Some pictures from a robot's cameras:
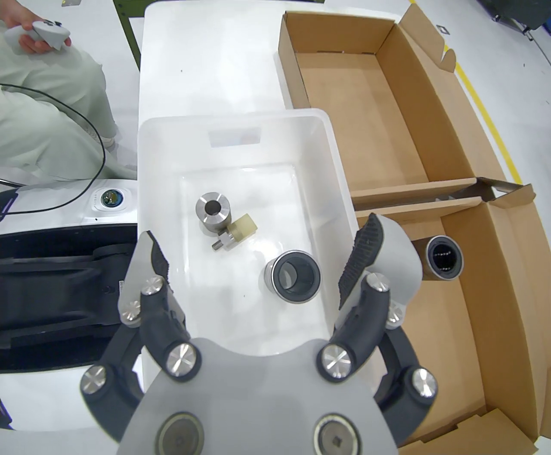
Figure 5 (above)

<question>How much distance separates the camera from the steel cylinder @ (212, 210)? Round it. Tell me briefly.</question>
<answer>Around 24 centimetres.</answer>
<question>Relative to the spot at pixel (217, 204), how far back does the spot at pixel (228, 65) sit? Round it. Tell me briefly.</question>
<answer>About 12 centimetres further away.</answer>
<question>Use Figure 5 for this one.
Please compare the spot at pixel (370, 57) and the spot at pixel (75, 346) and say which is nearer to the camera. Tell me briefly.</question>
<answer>Closer: the spot at pixel (370, 57)</answer>
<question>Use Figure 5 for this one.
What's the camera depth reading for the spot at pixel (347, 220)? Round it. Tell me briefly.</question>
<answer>Approximately 20 centimetres.</answer>
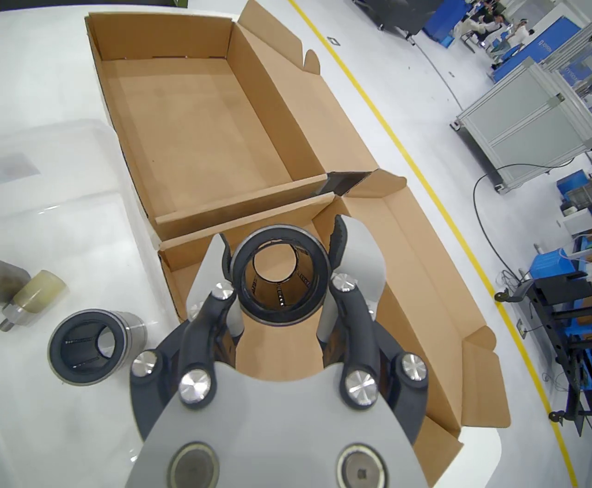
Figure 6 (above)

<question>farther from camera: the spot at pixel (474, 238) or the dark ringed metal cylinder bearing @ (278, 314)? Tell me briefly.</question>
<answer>The spot at pixel (474, 238).</answer>
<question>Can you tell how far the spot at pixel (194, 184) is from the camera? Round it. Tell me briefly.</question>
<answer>Depth: 29 centimetres.</answer>
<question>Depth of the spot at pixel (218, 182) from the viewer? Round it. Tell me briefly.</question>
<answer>Estimated at 30 centimetres.</answer>
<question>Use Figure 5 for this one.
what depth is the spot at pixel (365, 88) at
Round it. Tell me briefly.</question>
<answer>About 37 centimetres.</answer>
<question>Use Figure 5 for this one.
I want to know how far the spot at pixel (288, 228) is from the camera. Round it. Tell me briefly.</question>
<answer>The spot at pixel (288, 228) sits about 29 centimetres away.</answer>
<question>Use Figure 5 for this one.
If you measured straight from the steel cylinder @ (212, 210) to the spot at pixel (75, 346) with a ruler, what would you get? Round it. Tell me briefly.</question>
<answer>Estimated: 59 centimetres.</answer>
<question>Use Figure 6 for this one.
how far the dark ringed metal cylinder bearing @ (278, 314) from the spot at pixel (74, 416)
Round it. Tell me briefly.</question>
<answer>Straight line: 23 centimetres.</answer>
